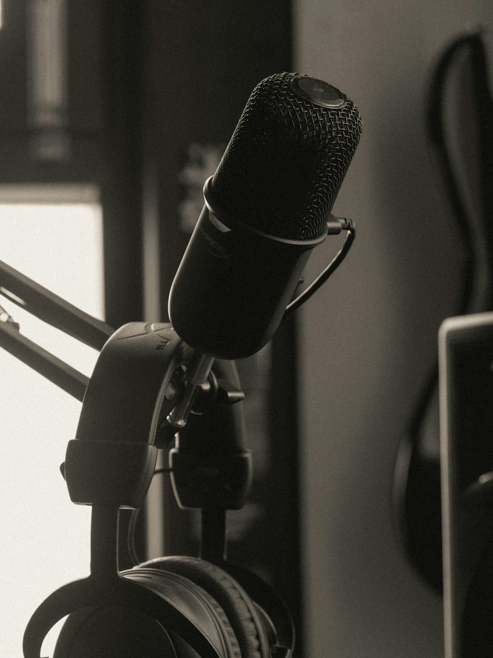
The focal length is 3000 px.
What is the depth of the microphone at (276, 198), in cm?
114.2
